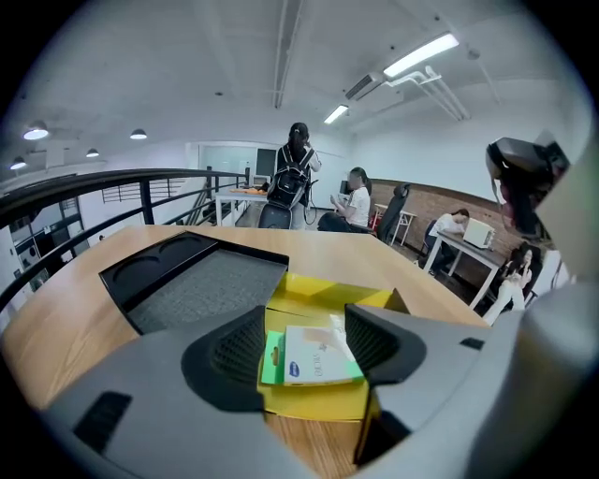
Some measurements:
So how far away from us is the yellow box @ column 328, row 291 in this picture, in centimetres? The camera is 23.7 cm from the yellow box @ column 328, row 291.
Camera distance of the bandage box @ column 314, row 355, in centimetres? The depth is 13.6 cm.
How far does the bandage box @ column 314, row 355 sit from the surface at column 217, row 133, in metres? I'd say 5.752 m.
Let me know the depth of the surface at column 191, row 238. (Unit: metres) I'd estimate 0.244 m.
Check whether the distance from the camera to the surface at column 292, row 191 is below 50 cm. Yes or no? no
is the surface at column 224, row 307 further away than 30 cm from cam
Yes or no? no
